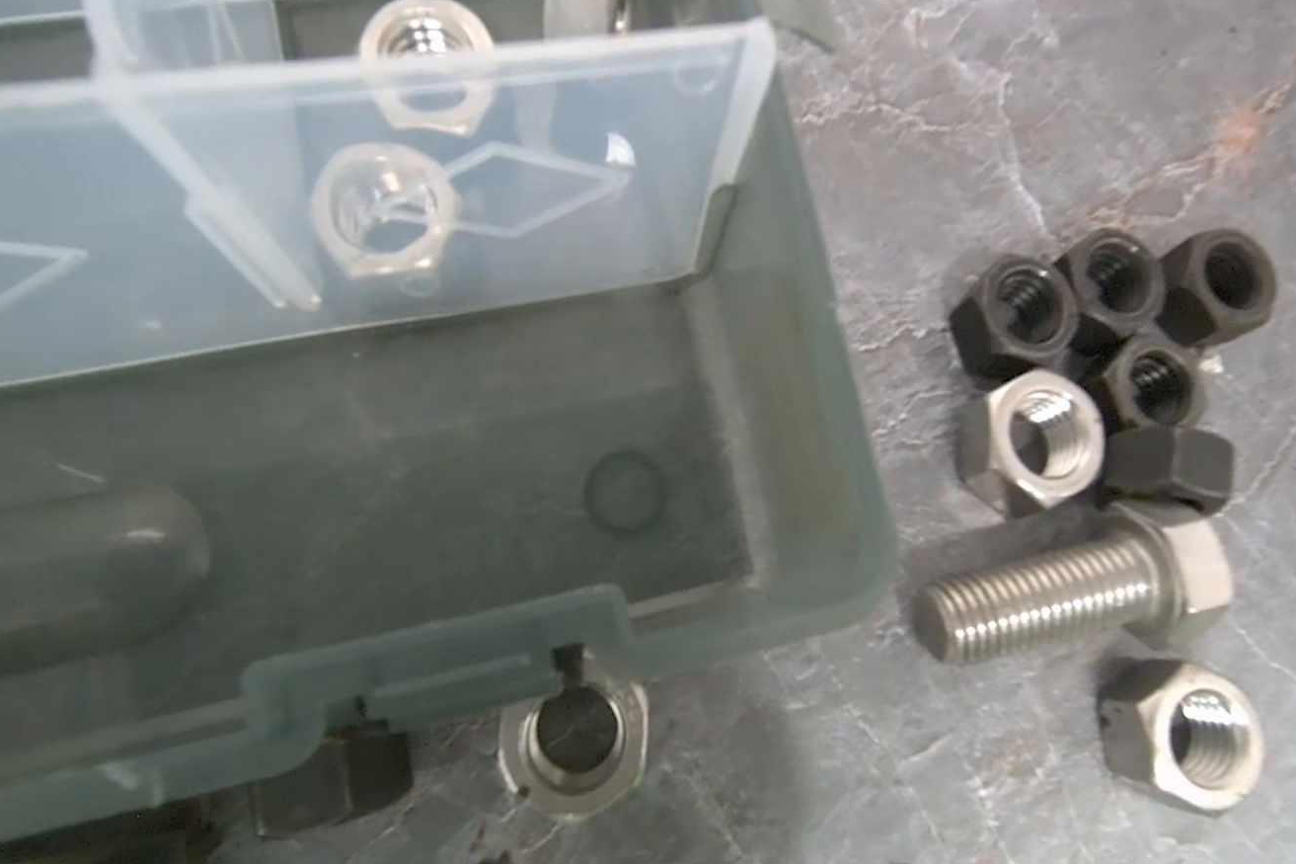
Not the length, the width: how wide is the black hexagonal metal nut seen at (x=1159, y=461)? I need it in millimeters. 13 mm.
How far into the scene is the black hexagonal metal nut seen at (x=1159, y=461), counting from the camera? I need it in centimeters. 12.2 cm.
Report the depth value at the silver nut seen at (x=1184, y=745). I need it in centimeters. 13.1 cm.
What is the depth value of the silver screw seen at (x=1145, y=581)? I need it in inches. 4.6 in.
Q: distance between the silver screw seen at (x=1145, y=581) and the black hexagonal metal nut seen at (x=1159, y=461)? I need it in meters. 0.021 m.
